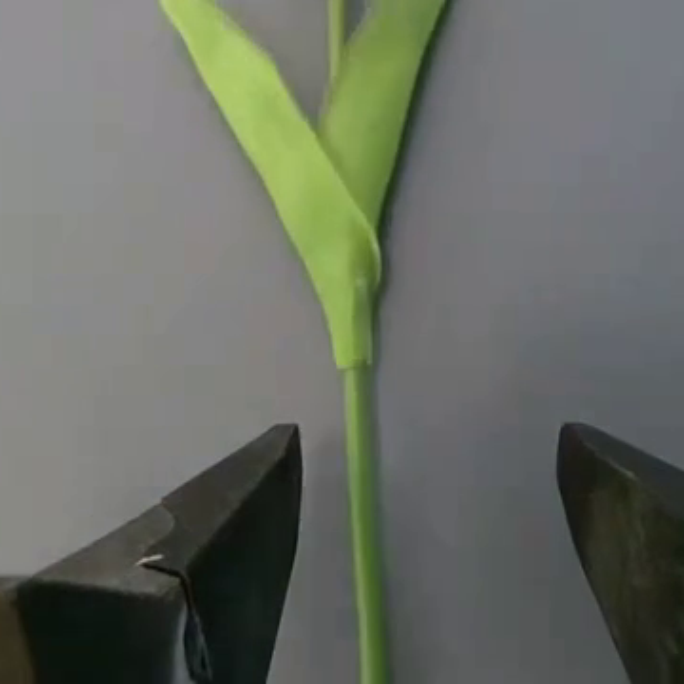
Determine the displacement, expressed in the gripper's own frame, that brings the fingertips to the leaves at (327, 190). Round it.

left 0.02m, up 0.04m, forward 0.04m

